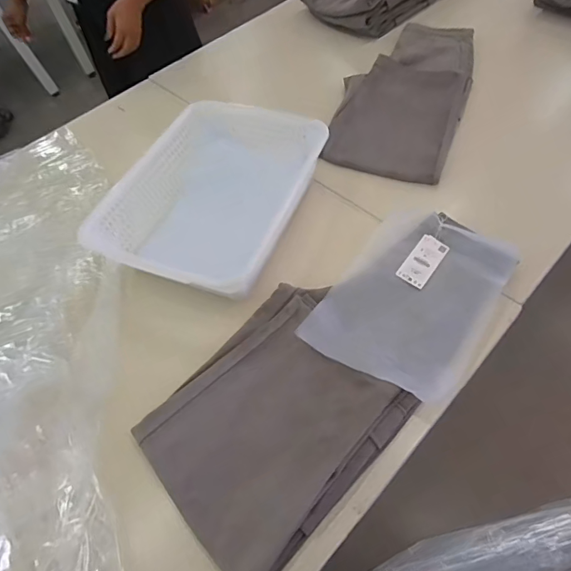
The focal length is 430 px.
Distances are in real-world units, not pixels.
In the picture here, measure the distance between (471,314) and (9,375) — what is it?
721 mm

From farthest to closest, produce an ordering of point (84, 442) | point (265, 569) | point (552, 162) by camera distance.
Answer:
point (552, 162), point (84, 442), point (265, 569)

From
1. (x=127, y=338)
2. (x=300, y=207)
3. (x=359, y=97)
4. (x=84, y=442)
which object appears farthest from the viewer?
(x=359, y=97)

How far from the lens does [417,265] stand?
767 millimetres

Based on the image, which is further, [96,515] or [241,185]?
[241,185]

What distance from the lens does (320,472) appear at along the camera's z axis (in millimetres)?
602

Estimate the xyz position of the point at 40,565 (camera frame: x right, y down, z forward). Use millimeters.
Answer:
(-321, 371, 617)

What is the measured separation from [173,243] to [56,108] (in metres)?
1.944

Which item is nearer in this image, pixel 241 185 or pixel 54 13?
pixel 241 185

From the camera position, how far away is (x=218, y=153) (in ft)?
3.006

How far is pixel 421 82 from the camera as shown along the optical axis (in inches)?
40.90

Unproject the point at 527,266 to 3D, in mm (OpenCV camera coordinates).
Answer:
(1152, -92, 1938)

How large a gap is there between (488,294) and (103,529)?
671 millimetres

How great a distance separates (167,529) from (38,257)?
23.29 inches

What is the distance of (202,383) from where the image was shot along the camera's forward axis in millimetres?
715

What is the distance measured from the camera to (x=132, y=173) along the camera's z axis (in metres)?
0.861

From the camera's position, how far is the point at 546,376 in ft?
5.636

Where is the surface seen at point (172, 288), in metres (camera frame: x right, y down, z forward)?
(-0.201, 0.005, 0.817)

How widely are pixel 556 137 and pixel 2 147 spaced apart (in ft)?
8.218

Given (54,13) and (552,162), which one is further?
(54,13)

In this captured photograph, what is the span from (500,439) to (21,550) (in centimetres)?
179.6

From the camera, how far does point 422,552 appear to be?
19.45 inches

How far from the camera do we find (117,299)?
2.719ft
